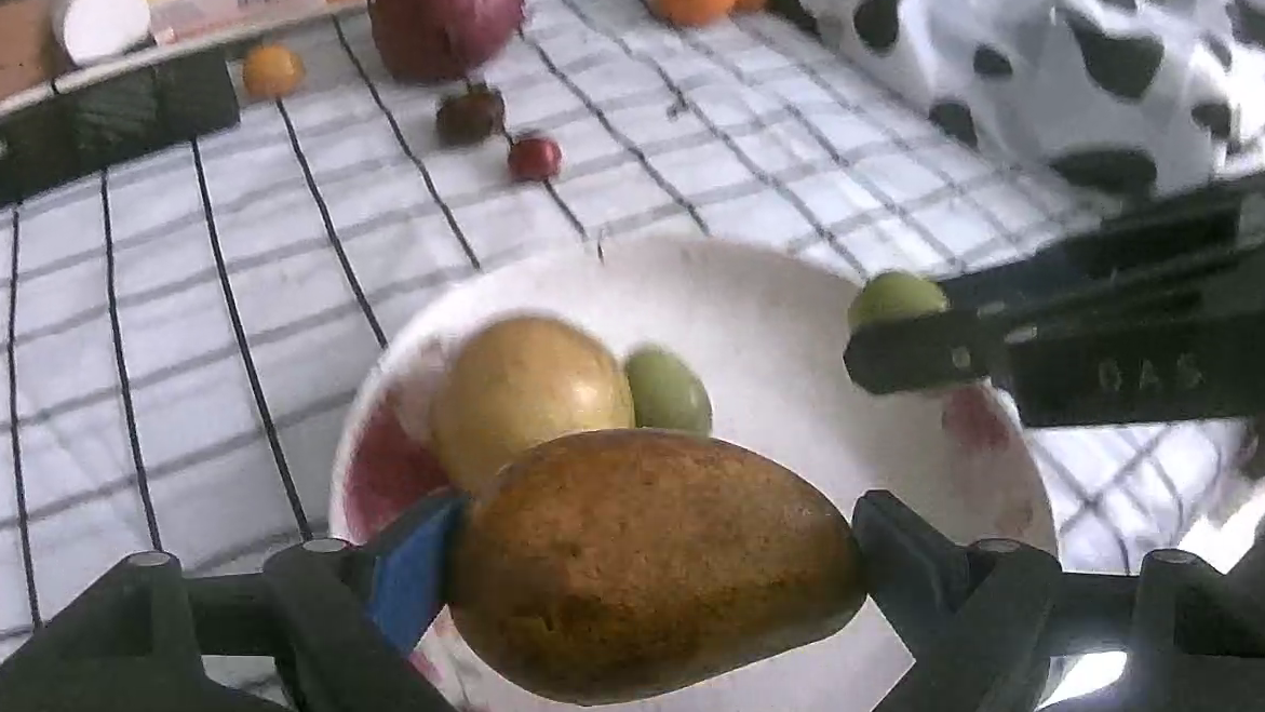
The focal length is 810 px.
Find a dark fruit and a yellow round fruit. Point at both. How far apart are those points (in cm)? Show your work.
Dark fruit: pixel (474, 113), depth ≈ 33.9 cm
Yellow round fruit: pixel (528, 381), depth ≈ 19.1 cm
Difference across the image ≈ 11.7 cm
Depth difference = 33.9 - 19.1 = 14.8 cm
Distance = √(difference across the image² + depth difference²) = √(11.7² + 14.8²) = 18.9 cm
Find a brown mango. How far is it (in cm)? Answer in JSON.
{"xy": [624, 562], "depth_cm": 12.2}
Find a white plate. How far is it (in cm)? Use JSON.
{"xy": [756, 323], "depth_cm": 27.8}
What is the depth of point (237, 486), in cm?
21.7
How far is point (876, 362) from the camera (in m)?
0.204
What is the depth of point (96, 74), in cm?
33.1
